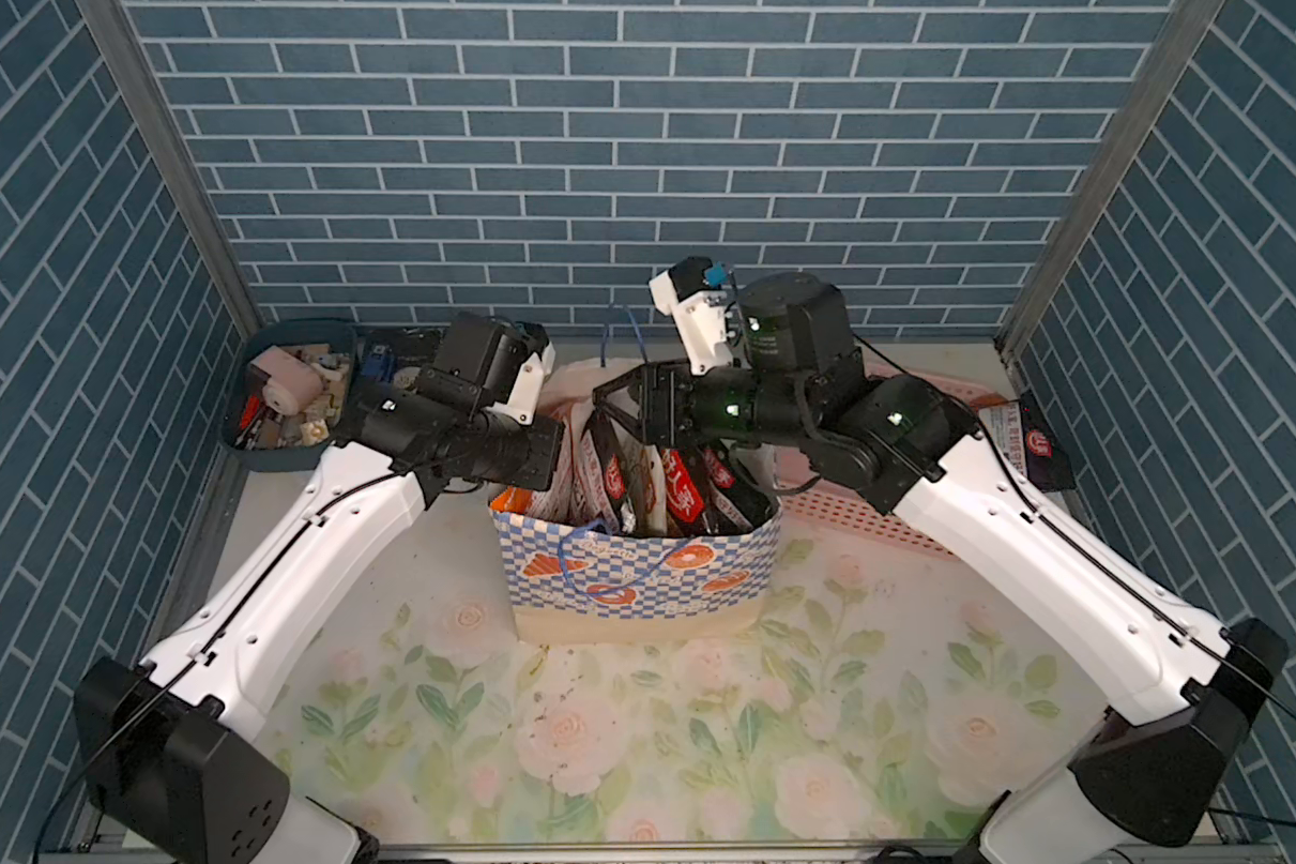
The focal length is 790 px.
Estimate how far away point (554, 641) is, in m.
0.920
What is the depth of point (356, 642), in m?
0.922
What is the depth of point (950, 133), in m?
0.996
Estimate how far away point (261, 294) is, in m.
1.193
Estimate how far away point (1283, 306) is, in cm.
77.4
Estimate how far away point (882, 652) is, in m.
0.920
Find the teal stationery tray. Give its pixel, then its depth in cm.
(298, 377), 110.8 cm
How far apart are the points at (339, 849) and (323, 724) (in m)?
0.257
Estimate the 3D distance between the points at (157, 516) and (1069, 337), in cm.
126.4
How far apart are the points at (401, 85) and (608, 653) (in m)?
0.722
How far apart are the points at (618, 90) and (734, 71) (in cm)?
14.1
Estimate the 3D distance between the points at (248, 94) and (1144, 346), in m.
1.142
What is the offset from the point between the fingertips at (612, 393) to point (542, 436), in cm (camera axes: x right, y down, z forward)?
-6.2, 3.8, -0.3
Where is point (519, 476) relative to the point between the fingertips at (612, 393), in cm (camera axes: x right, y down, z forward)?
-8.3, 7.4, 0.1
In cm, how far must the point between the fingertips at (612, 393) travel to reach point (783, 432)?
18.1
